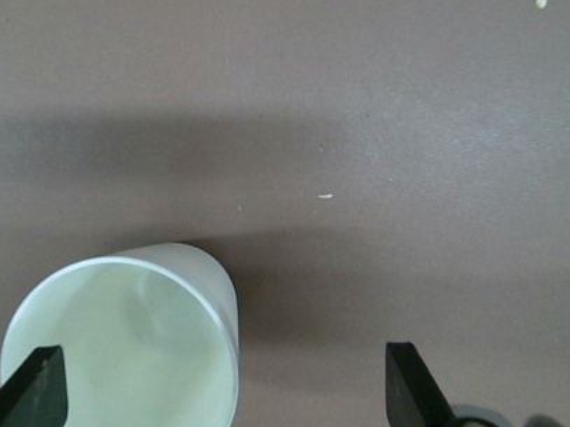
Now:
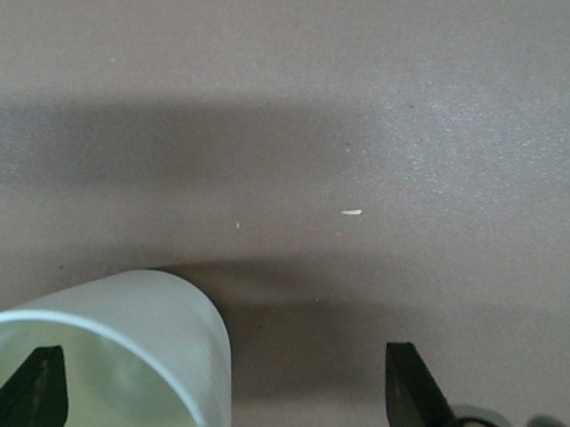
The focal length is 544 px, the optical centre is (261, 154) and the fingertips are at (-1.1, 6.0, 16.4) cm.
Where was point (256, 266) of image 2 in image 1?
[255, 239]
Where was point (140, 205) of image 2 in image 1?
[165, 194]
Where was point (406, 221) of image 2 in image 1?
[366, 202]
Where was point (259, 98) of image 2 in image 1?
[254, 112]
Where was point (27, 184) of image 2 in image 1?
[79, 180]
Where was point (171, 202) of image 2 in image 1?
[188, 192]
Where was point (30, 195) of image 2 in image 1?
[81, 189]
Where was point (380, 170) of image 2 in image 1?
[345, 164]
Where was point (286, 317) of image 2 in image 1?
[279, 277]
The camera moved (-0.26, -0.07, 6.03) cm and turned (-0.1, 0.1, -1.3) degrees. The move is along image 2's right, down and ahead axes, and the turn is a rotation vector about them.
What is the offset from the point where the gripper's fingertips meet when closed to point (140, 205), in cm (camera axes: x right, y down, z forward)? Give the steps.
Match in image 1: (165, 194)
Lens distortion: small
Corrected for the turn = (165, 194) rotated by (0.1, -0.1, 1.3) degrees = (163, 191)
Shift in x = 163 − 140 = 23 px
Pixels from centre = 163 − 261 = -98 px
Depth = (focal length × move right − pixels from centre × move ahead) / shift = (544 × (-0.26) − (-98) × 6.03) / 23 = (-141.44 − (-590.94)) / 23 = 449.5 / 23 = 19.5 cm
Right of the camera = (x − centre x) × depth / focal length = (140 − 261) × 19.5 / 544 = -4.3 cm
Down from the camera = (y − centre y) × depth / focal length = (205 − 154) × 19.5 / 544 = 1.8 cm
From the fingertips = (right, down, depth) − fingertips = (-4.3, 1.8, 19.5) − (-1.1, 6.0, 16.4) = (-3.2, -4.2, 3.1) cm
If I closed now, would that point be between the fingertips? no
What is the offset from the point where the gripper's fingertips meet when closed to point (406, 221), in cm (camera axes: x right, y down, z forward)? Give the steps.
Match in image 1: (366, 202)
Lens distortion: small
Corrected for the turn = (366, 202) rotated by (0.1, -0.1, 1.3) degrees = (364, 203)
Shift in x = 364 − 406 = -42 px
Pixels from centre = 364 − 261 = 103 px
Depth = (focal length × move right − pixels from centre × move ahead) / shift = (544 × (-0.26) − 103 × 6.03) / (-42) = (-141.44 − 621.09) / (-42) = -762.53 / (-42) = 18.2 cm
Right of the camera = (x − centre x) × depth / focal length = (406 − 261) × 18.2 / 544 = 4.9 cm
Down from the camera = (y − centre y) × depth / focal length = (221 − 154) × 18.2 / 544 = 2.2 cm
From the fingertips = (right, down, depth) − fingertips = (4.9, 2.2, 18.2) − (-1.1, 6.0, 16.4) = (6.0, -3.8, 1.8) cm
If I closed now, would that point be between the fingertips? no
